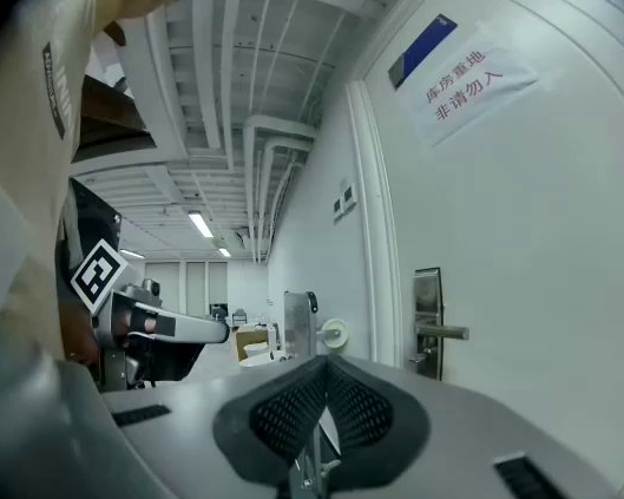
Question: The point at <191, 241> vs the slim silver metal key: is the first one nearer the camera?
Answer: There isn't a slim silver metal key in this view.

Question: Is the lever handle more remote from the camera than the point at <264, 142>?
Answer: Nope

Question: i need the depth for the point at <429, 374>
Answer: It's 300 millimetres away.

